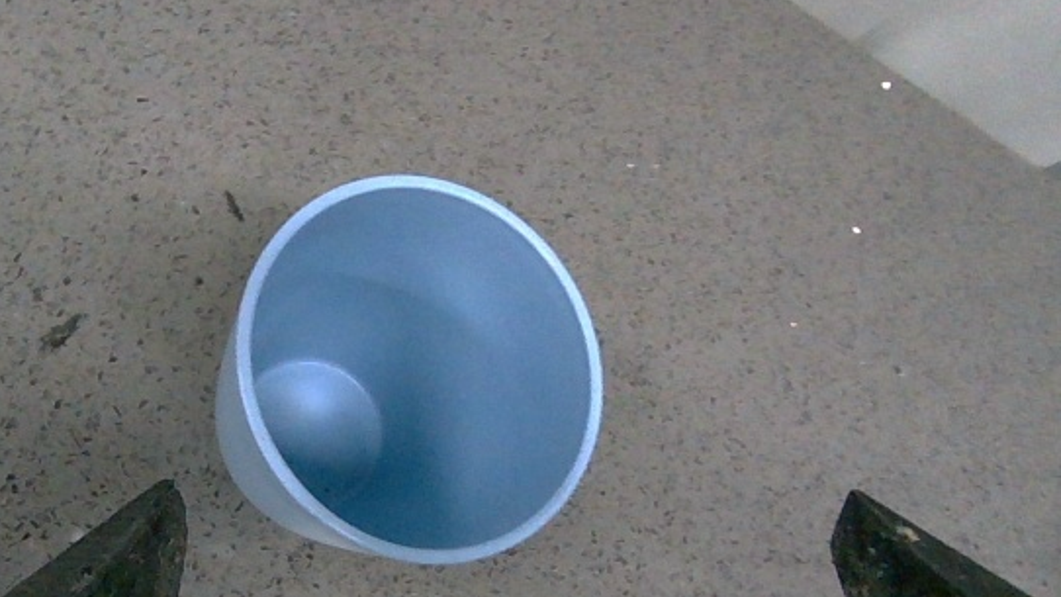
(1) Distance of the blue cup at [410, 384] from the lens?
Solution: I'd estimate 23.9 centimeters.
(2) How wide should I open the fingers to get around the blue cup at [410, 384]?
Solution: That'd be about 7.7 centimeters.
